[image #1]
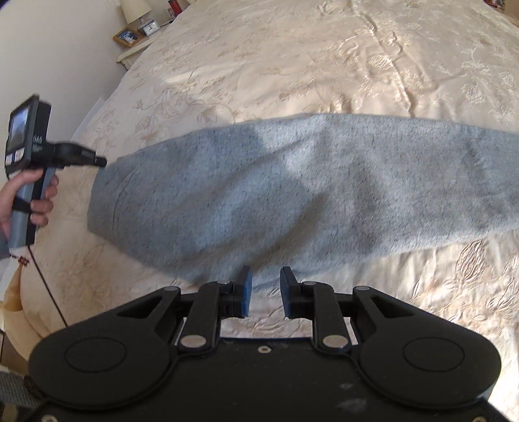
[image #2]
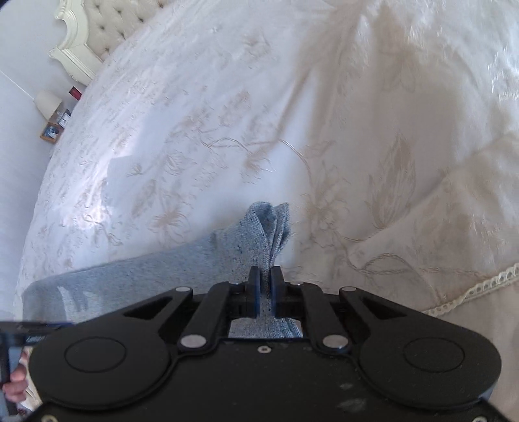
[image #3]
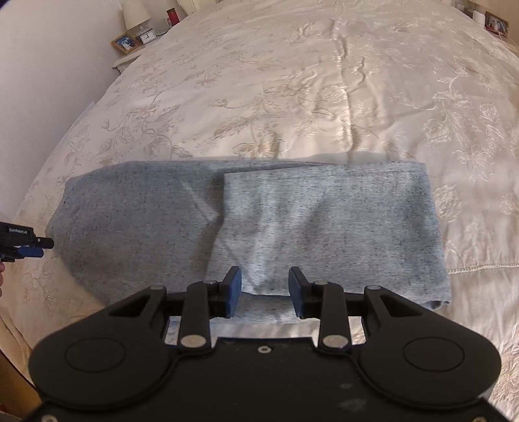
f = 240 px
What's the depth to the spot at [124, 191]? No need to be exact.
roughly 33 cm
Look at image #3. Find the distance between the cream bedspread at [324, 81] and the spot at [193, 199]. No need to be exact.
roughly 33 cm
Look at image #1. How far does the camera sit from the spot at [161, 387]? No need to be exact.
roughly 4 cm
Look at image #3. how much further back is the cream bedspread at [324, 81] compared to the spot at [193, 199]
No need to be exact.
roughly 9 cm
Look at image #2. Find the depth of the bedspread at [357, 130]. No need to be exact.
roughly 19 cm
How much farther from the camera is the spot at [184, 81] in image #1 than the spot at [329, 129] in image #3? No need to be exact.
15 cm
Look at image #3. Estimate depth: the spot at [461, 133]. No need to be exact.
roughly 29 cm
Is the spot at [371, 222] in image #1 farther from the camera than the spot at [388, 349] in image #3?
yes
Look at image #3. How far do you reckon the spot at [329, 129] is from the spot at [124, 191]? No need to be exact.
roughly 33 cm
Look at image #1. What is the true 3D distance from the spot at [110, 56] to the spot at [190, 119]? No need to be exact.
roughly 166 cm
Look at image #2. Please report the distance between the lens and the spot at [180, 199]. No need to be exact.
roughly 30 cm
